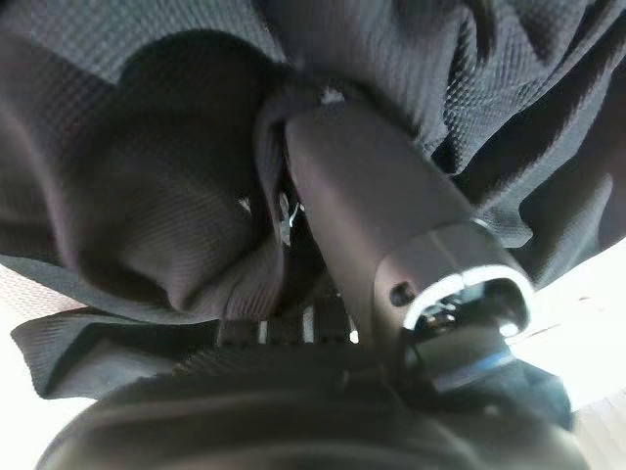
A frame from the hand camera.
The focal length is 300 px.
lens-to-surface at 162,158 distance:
3.6 inches
